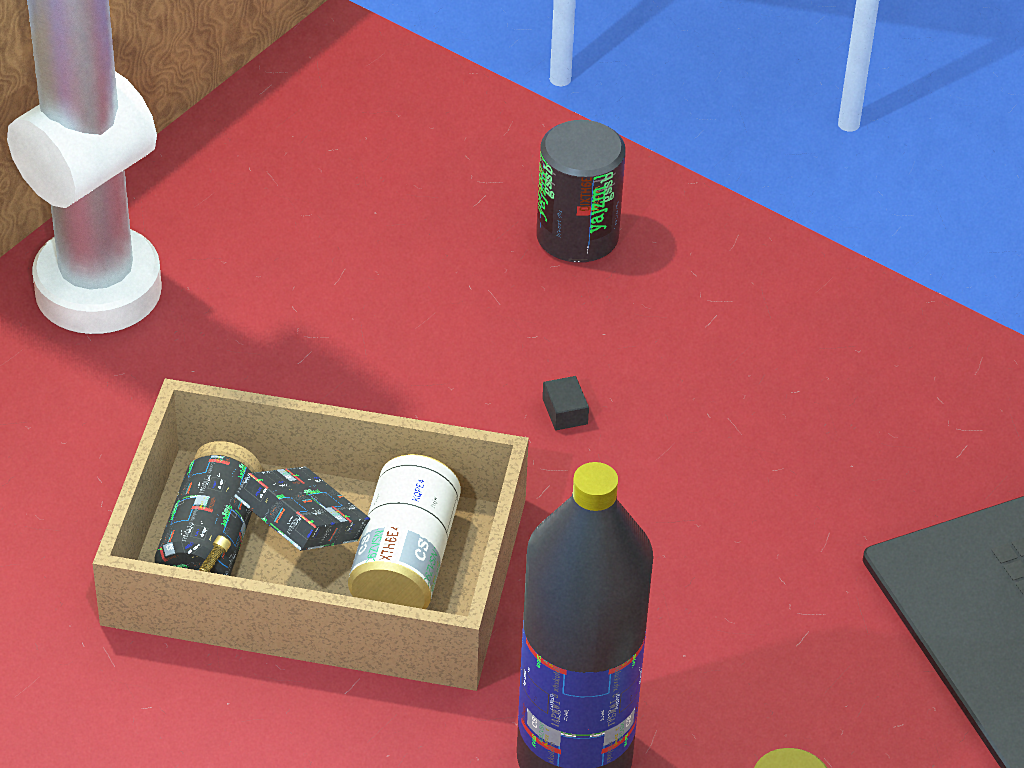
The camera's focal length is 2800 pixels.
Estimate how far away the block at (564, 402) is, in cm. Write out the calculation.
Actual size ~ 4.2 cm
Edge pixels: (560, 379), (570, 427)
Apparent size = sqrt((570 - 560)**2 + (427 - 379)**2) = 49 px
Distance from the camera = focal length * actual size / apparent size = 2800 * 4.2 / 49 = 240.0 cm
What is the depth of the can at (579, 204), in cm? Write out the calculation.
Actual size ~ 12.6 cm
Edge pixels: (577, 262), (584, 120)
Apparent size = sqrt((584 - 577)**2 + (262 - 120)**2) = 142 px
Distance from the camera = focal length * actual size / apparent size = 2800 * 12.6 / 142 = 248.5 cm
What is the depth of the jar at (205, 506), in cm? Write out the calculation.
Actual size ~ 5.9 cm
Edge pixels: (177, 497), (248, 521)
Apparent size = sqrt((248 - 177)**2 + (521 - 497)**2) = 75 px
Distance from the camera = focal length * actual size / apparent size = 2800 * 5.9 / 75 = 220.3 cm
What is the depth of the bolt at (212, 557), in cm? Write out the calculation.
Actual size ~ 3.0 cm
Edge pixels: (204, 570), (225, 538)
Apparent size = sqrt((225 - 204)**2 + (570 - 538)**2) = 38 px
Distance from the camera = focal length * actual size / apparent size = 2800 * 3.0 / 38 = 221.1 cm
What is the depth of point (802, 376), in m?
2.397
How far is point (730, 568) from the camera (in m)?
2.247
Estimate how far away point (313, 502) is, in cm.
216.2
